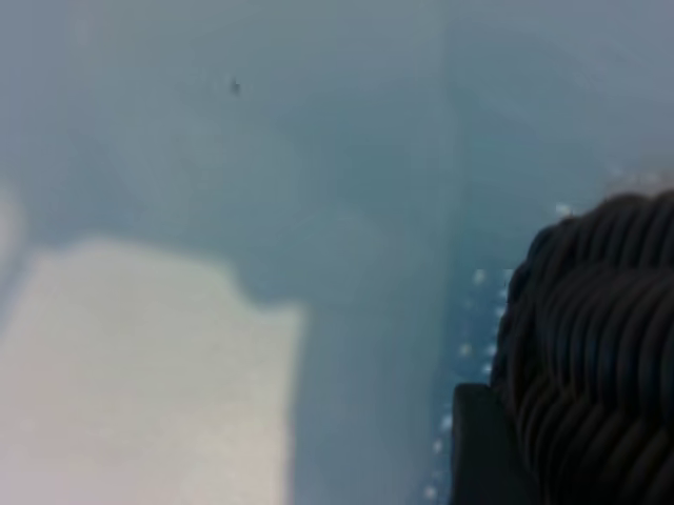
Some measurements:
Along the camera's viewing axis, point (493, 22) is 126 mm out.
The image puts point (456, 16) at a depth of 125 mm.
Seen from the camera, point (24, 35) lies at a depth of 111 mm.
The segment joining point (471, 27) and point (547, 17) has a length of 19 mm.
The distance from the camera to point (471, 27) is 126 mm.
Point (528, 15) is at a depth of 127 mm.
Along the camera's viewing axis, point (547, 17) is 128 mm out.
